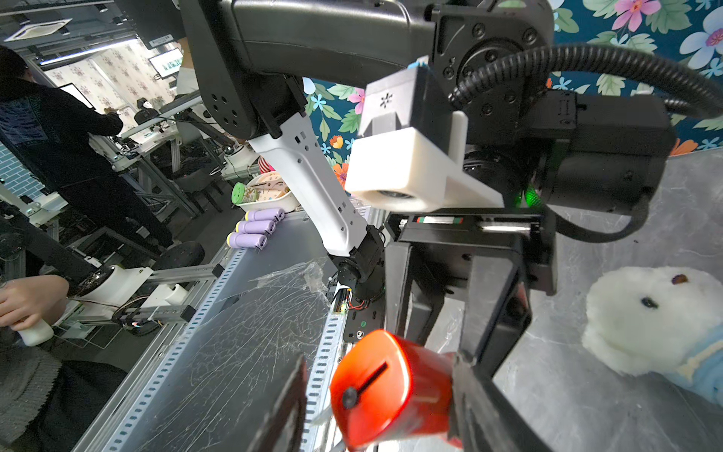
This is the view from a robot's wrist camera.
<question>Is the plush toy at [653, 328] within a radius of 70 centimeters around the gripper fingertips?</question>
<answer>yes</answer>
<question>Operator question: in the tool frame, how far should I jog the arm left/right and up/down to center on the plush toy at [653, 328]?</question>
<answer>28.9 centimeters to the right / 12.4 centimeters down</answer>
